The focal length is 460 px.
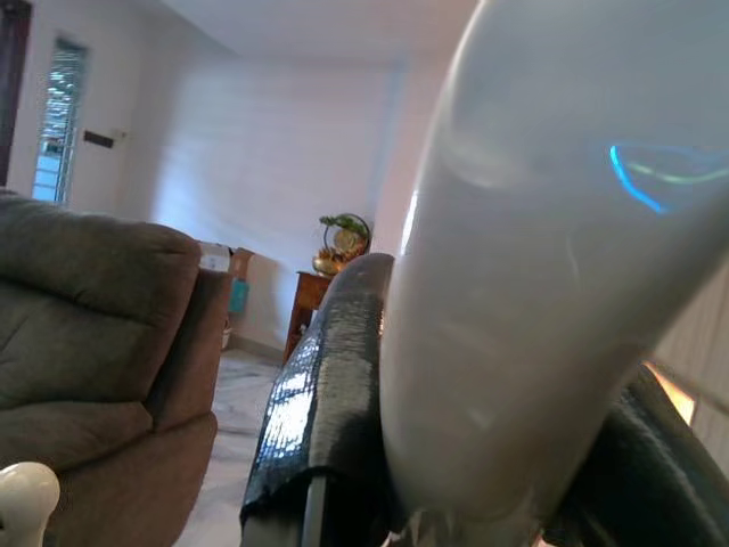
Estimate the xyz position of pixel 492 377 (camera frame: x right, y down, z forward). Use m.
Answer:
(0.019, 0.017, 0.070)

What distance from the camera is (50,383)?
3.078 ft

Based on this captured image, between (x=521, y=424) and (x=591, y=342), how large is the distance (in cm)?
1.7

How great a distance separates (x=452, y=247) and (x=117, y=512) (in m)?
1.129

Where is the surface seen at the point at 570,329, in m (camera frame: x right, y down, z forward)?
(0.029, 0.009, 0.066)

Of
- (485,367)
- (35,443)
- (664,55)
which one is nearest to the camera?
(664,55)

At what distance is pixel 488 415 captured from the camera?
0.071 metres

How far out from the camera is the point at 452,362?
0.069m

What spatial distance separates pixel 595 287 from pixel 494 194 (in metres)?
0.018

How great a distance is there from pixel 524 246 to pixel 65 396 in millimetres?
1117

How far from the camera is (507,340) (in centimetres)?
6.8

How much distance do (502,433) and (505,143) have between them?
4.4 centimetres

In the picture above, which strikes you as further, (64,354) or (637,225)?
(64,354)

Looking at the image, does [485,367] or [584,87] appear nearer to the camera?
[584,87]

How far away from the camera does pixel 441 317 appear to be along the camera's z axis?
0.068 meters

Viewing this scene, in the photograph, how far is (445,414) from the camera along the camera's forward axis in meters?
0.071

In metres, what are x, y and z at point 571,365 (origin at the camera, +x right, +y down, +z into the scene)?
(0.030, 0.014, 0.068)

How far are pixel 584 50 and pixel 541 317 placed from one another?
1.37 inches

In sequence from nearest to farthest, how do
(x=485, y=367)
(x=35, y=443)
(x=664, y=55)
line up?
(x=664, y=55), (x=485, y=367), (x=35, y=443)

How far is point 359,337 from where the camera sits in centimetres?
7.1

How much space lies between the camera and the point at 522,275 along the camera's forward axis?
0.212 ft

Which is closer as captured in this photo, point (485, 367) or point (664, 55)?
point (664, 55)

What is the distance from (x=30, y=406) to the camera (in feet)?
2.968
